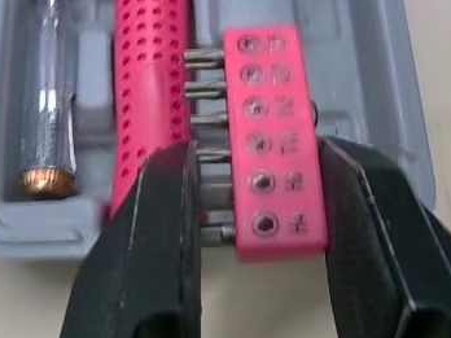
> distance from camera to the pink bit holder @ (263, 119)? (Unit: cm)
9.5 cm
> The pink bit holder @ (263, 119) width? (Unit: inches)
0.6 in
